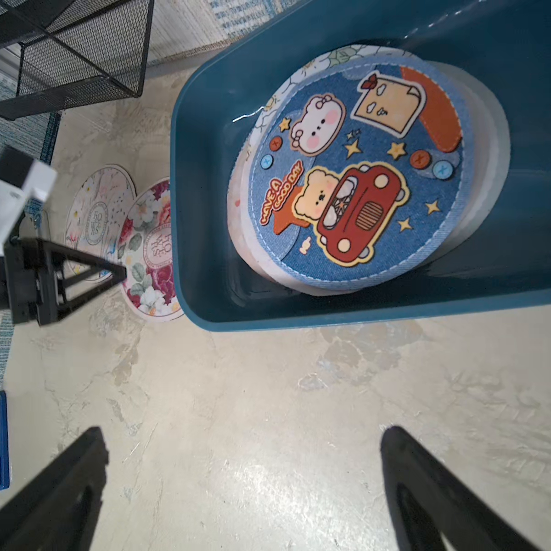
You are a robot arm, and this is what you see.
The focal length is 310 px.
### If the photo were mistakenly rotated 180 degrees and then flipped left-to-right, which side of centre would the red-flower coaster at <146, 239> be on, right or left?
left

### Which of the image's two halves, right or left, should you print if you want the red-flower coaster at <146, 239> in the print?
left

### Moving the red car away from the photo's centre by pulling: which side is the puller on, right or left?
right

